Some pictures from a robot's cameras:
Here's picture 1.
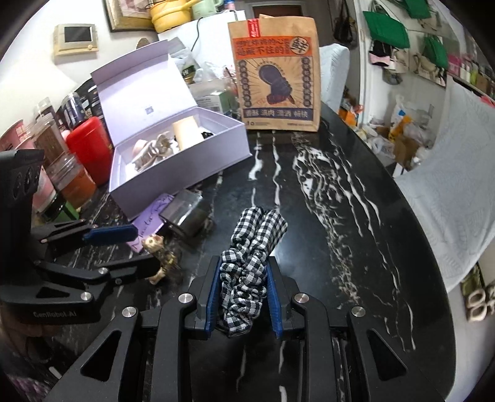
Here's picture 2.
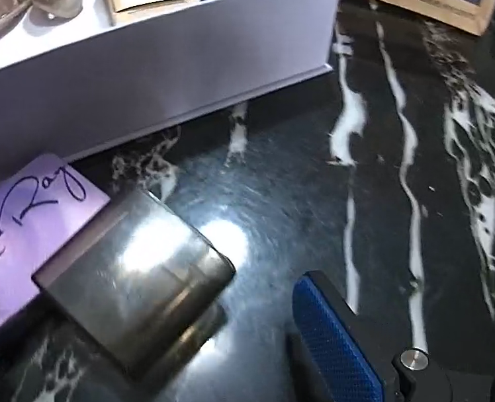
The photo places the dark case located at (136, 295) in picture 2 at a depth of 10 centimetres.
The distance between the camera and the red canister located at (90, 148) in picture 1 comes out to 30 centimetres.
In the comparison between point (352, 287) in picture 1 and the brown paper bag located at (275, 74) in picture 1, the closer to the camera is point (352, 287) in picture 1.
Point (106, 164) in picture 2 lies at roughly 17 centimetres from the camera.
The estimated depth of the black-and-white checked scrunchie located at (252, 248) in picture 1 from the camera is 11 centimetres.
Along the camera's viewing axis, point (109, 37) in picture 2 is 13 centimetres out.
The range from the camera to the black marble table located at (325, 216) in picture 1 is 20 centimetres.
